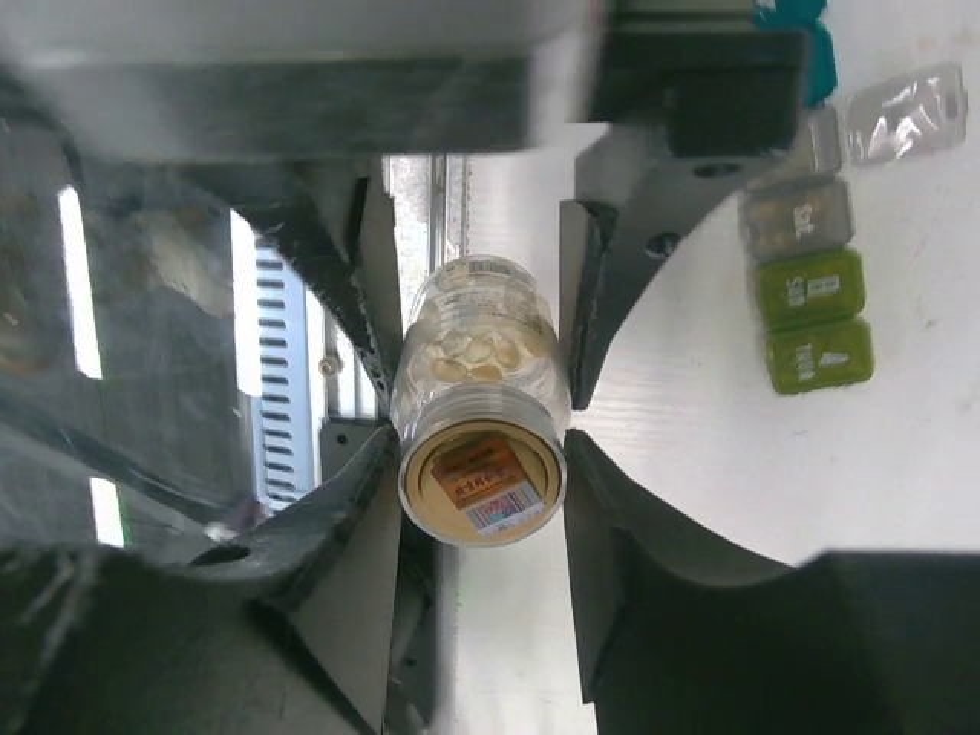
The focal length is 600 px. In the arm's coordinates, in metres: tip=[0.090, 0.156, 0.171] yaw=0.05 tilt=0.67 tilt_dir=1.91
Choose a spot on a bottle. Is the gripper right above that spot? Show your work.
Bottle: at (481, 405)
Where the gripper would land: (486, 442)
Offset right in the picture ~ 0.001 m
Offset up in the picture ~ 0.013 m
Picture right, in the arm's axes = (cos(yaw), sin(yaw)) = (cos(0.05), sin(0.05)) = (0.999, 0.050)
Picture up, in the arm's axes = (-sin(yaw), cos(yaw)) = (-0.050, 0.999)
Move = offset right * picture right + offset up * picture up = 0.001 * (0.999, 0.050) + 0.013 * (-0.050, 0.999) = (0.000, 0.013) m
Target = tip + move = (0.090, 0.156) + (0.000, 0.013) = (0.090, 0.169) m
Length of the move = sqrt(0.000**2 + 0.013**2) = 0.013 m
Lined up (within 0.02 m)? 0.013 < 0.02, so yes
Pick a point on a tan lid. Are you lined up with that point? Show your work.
Tan lid: at (481, 483)
Where the gripper would land: (486, 442)
Offset right in the picture ~ 0.001 m
Offset up in the picture ~ -0.006 m
Picture right, in the arm's axes = (cos(yaw), sin(yaw)) = (cos(0.05), sin(0.05)) = (0.999, 0.050)
Picture up, in the arm's axes = (-sin(yaw), cos(yaw)) = (-0.050, 0.999)
Move = offset right * picture right + offset up * picture up = 0.001 * (0.999, 0.050) + (-0.006) * (-0.050, 0.999) = (0.001, -0.006) m
Target = tip + move = (0.090, 0.156) + (0.001, -0.006) = (0.091, 0.150) m
Length of the move = sqrt(0.001**2 + (-0.006)**2) = 0.006 m
Lined up (within 0.02 m)? 0.006 < 0.02, so yes
